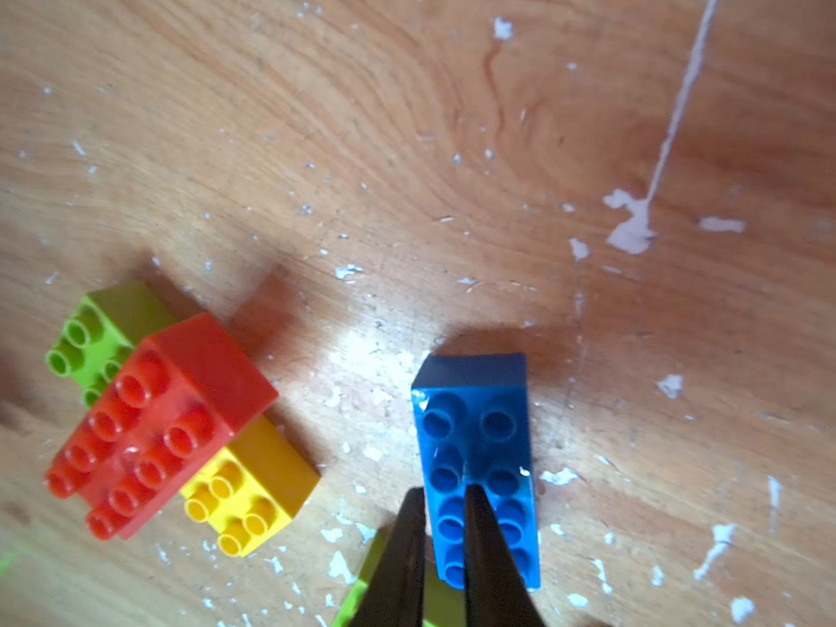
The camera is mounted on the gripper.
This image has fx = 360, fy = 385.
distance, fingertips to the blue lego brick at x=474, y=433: 2 cm
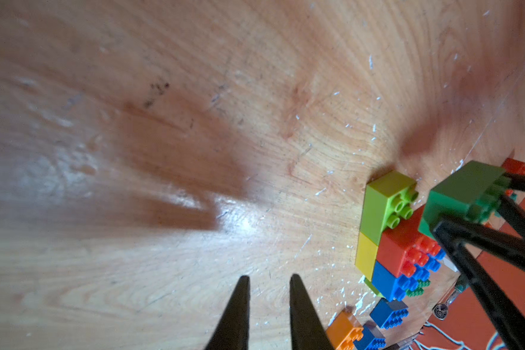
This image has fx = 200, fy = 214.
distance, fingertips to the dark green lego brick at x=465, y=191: 14 cm
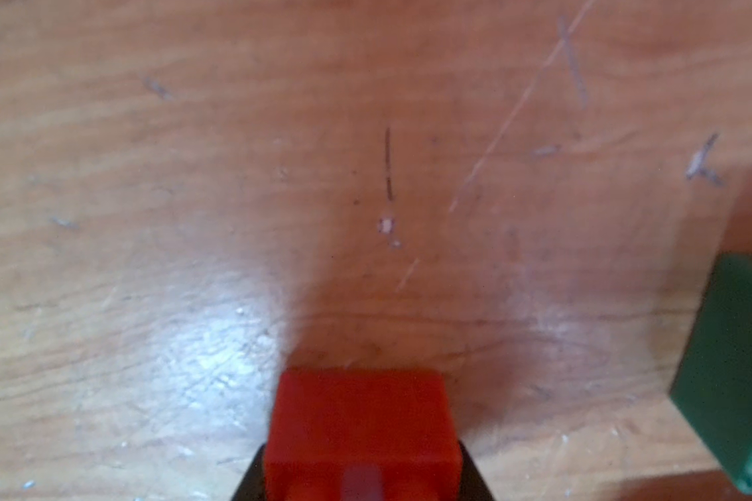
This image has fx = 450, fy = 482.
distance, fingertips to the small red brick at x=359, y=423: 2 cm
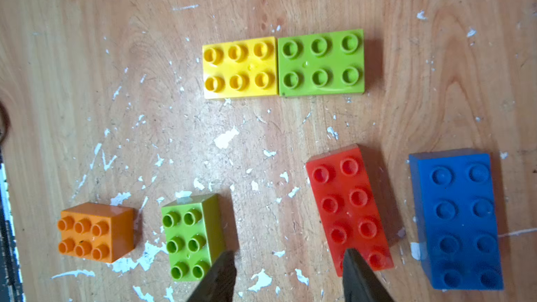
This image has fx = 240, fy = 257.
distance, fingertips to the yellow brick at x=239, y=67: 10 cm
